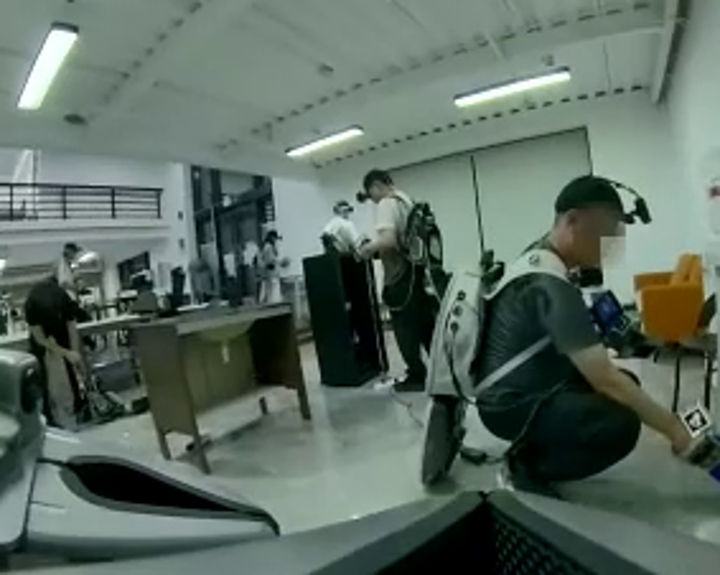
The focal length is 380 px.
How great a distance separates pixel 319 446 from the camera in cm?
193.0

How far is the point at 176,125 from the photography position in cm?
413.5

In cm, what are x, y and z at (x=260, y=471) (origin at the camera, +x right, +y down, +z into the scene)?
(-49.2, 83.0, 174.2)

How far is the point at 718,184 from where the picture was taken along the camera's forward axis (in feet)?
4.38

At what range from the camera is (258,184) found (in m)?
5.24

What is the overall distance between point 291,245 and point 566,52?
12.940 feet

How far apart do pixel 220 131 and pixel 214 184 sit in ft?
3.53

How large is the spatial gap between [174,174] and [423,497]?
19.212 ft

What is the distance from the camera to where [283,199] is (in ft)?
17.44

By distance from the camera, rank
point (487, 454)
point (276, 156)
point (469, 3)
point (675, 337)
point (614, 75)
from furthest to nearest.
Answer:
point (276, 156) → point (614, 75) → point (469, 3) → point (675, 337) → point (487, 454)

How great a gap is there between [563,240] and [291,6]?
2.61 metres

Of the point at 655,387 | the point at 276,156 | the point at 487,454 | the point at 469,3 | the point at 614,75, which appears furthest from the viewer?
the point at 276,156

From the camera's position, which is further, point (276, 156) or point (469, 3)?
point (276, 156)

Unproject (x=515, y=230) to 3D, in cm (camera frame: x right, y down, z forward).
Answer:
(171.1, -67.4, 407.7)

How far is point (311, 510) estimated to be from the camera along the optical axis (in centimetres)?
135.0

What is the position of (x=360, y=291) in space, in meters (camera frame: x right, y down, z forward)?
(-0.003, 0.028, 2.963)

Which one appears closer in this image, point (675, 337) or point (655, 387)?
point (655, 387)

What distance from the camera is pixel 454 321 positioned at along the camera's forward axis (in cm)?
113.7

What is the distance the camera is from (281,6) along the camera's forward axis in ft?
8.15

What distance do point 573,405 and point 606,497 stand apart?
0.44m

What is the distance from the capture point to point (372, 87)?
146.79 inches

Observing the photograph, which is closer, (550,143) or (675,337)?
(675,337)

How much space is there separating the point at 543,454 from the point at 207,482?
1510mm
